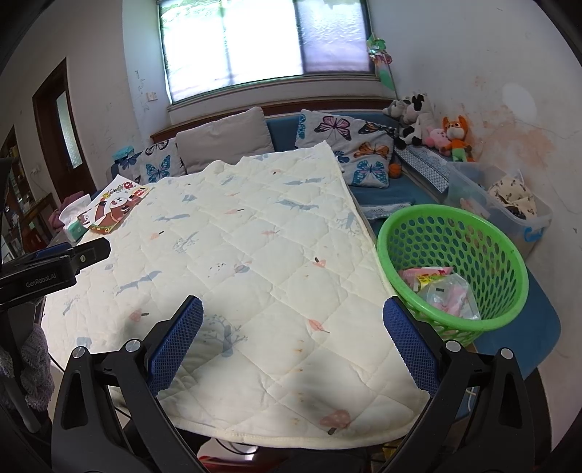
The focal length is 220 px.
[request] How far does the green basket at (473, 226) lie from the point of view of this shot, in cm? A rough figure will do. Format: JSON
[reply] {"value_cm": 33}
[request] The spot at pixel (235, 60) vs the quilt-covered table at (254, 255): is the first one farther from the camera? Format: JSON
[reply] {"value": true}
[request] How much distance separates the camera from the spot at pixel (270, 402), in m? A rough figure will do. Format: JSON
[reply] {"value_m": 0.16}
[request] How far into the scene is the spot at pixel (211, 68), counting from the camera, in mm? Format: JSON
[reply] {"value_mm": 1614}
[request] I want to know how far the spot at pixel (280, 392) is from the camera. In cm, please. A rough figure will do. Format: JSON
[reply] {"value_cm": 17}
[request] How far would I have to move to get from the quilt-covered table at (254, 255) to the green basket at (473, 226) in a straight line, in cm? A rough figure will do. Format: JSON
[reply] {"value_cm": 41}
